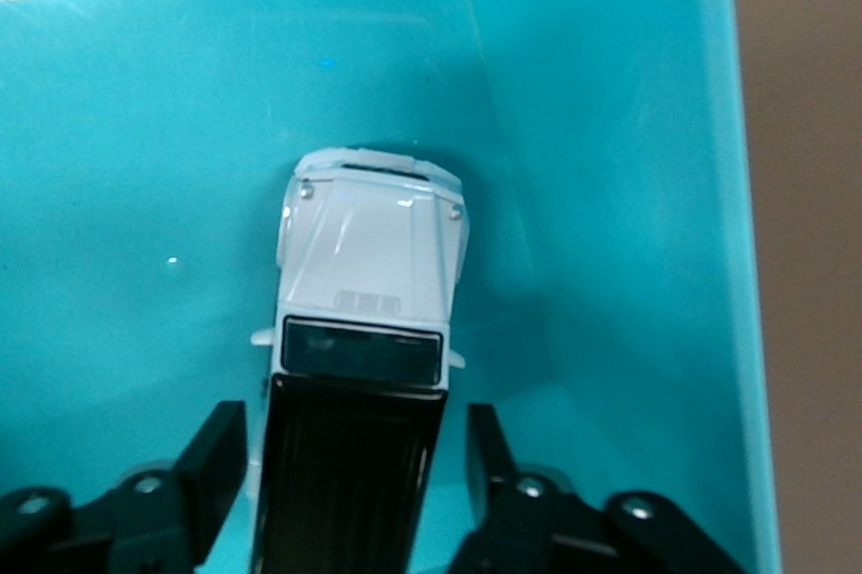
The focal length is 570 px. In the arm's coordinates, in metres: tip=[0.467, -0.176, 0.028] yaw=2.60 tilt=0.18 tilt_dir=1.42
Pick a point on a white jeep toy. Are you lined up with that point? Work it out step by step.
White jeep toy: at (364, 309)
Spot straight below the gripper: (359, 431)
Gap right in the image: about 0.002 m
Gap up in the image: about 0.042 m
Image right, in the arm's axes = (cos(yaw), sin(yaw)) = (cos(2.60), sin(2.60)) = (-0.857, 0.516)
Image up, in the arm's axes = (-sin(yaw), cos(yaw)) = (-0.516, -0.857)
Move = gap right * image right + gap up * image up = 0.002 * (-0.857, 0.516) + 0.042 * (-0.516, -0.857) = (-0.023, -0.035) m
Target = tip + move = (0.467, -0.176) + (-0.023, -0.035) = (0.444, -0.211) m
Distance to move = sqrt((-0.023)^2 + (-0.035)^2) = 0.042 m
Lined up (within 0.02 m)? 0.042 >= 0.02, so no
